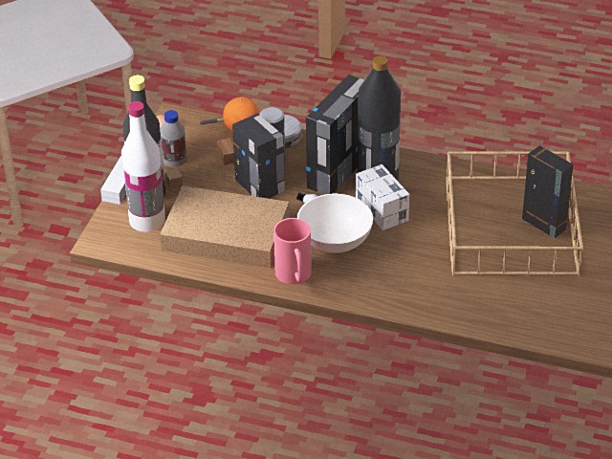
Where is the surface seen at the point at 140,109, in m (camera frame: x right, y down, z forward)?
(-0.328, -0.237, 3.429)

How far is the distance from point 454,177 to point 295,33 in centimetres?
202.3

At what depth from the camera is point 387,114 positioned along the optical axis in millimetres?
3564

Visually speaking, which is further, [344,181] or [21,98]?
[21,98]

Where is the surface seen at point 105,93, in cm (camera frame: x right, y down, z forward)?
(-62.6, -42.6, 541.4)

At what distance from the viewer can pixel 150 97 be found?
5396mm

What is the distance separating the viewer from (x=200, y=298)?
4.72 m

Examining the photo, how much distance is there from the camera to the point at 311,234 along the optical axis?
3579 millimetres

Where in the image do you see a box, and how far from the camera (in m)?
(547, 191), 3.519 m

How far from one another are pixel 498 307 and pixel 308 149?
535mm

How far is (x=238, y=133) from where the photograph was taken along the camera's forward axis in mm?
3620

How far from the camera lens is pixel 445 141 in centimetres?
521.5

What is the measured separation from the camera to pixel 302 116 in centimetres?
531.4

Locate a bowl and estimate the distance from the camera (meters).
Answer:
(337, 222), 3.612 meters

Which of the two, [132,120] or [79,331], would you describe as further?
[79,331]

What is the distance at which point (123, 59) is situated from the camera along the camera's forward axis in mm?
4777

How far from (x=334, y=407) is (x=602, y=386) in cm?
69.5

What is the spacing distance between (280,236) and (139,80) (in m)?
0.43

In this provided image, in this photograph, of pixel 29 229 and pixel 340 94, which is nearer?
pixel 340 94
